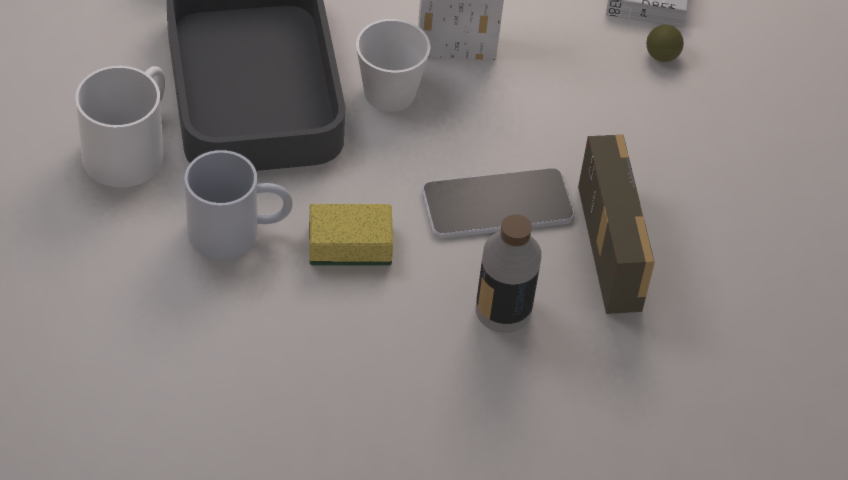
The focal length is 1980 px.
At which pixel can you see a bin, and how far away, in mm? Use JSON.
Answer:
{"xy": [257, 80], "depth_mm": 2215}

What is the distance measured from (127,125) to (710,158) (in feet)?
2.104

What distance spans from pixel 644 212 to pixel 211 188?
465 millimetres

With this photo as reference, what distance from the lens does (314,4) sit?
7.407ft

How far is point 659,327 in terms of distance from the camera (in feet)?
6.686

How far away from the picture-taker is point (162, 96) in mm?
2149

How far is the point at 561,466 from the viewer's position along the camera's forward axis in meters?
1.925

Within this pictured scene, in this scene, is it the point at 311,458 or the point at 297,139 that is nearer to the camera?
the point at 311,458

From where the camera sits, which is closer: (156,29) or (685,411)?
(685,411)

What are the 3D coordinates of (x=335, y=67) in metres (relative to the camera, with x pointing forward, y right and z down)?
(2.168, -0.097, -0.189)

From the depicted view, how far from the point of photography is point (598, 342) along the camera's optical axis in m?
2.021

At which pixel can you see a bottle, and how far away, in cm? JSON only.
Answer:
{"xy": [508, 276], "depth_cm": 194.8}

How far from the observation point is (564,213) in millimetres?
2115

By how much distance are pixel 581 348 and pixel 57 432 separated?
531mm

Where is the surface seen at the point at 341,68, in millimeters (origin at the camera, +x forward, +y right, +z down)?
(2239, -93, -194)

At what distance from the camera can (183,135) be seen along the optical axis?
2.123 m

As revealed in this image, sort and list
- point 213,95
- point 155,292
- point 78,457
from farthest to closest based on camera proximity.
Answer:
point 213,95 → point 155,292 → point 78,457

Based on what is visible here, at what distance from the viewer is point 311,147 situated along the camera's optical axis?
2.122 metres

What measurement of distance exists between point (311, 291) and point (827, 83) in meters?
0.667
